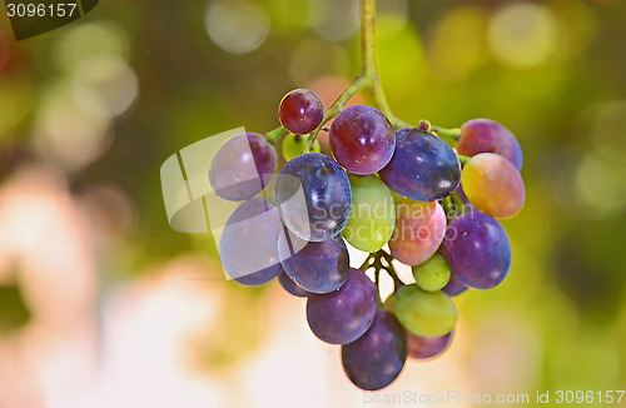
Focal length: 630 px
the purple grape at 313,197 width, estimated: 0.02 metres.
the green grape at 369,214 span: 0.02 metres.
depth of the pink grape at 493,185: 0.17 metres.
